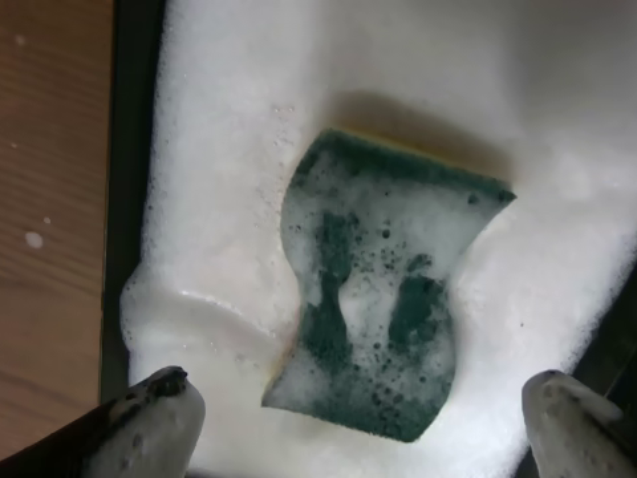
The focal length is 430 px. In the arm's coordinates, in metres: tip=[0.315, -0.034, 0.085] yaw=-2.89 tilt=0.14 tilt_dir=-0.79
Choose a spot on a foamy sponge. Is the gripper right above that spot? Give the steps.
Foamy sponge: pixel (386, 211)
Where the gripper would land: (373, 263)
Gap right in the picture ≈ 0.004 m
Gap up in the picture ≈ 0.025 m
Picture right, in the arm's axes = (cos(yaw), sin(yaw)) = (cos(-2.89), sin(-2.89)) = (-0.969, -0.249)
Picture up, in the arm's axes = (-sin(yaw), cos(yaw)) = (0.249, -0.969)
Move = gap right × picture right + gap up × picture up = 0.004 × (-0.969, -0.249) + 0.025 × (0.249, -0.969) = (0.002, -0.025) m
Target = tip + move = (0.315, -0.034) + (0.002, -0.025) = (0.317, -0.059) m
Length of the move = √(0.002² + (-0.025)²) = 0.025 m
Lined up (within 0.02 m)? 0.025 ≥ 0.02, so no
